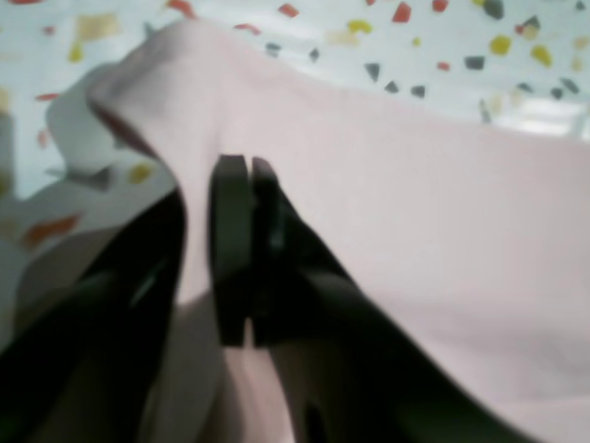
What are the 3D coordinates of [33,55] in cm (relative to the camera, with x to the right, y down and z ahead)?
(-10.2, -6.5, 15.9)

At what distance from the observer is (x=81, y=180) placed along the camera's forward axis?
15.5cm

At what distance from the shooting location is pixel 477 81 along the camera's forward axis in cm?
23.2

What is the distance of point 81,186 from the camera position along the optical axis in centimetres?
15.4

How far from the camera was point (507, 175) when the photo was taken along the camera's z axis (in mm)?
215

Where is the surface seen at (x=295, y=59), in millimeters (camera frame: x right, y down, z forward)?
(-1, -72, 201)

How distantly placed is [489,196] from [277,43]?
0.115 meters

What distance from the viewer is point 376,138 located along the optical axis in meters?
0.197

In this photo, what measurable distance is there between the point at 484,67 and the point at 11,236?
0.228 m

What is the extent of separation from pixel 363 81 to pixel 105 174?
122mm

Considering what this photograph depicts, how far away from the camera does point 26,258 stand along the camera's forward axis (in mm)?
143

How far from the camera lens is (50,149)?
0.153 m

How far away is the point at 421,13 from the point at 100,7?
0.155 meters

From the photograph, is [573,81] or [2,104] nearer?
[2,104]

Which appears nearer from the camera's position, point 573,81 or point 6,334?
point 6,334

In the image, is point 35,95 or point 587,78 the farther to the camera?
point 587,78

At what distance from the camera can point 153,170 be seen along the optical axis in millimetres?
165

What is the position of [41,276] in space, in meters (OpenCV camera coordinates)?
(-0.089, 0.020, 0.143)

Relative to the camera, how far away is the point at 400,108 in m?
0.209

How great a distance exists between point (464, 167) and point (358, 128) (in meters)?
0.051
